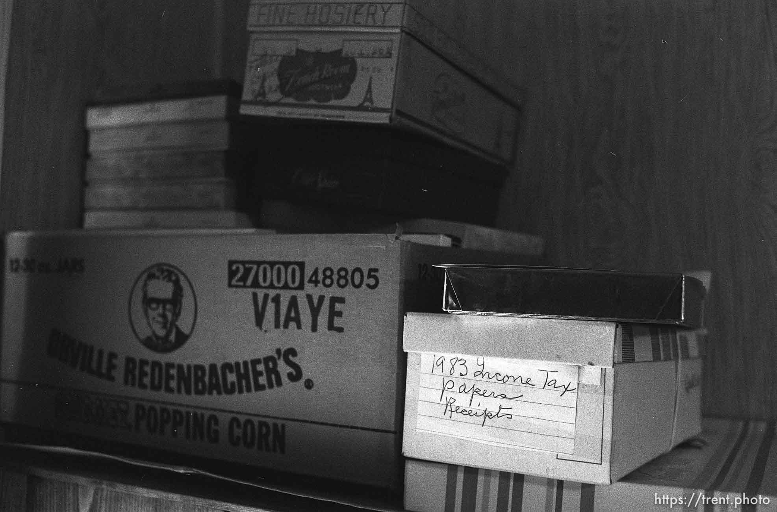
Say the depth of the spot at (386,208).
I'd estimate 1.178 meters.
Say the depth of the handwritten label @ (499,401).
I'd estimate 0.925 meters.
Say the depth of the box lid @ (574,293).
I'd estimate 0.907 meters.
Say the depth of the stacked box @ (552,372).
I'd estimate 0.908 meters.
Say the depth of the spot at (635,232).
I'd estimate 1.374 meters.
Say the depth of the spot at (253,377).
I'd estimate 1.079 meters.
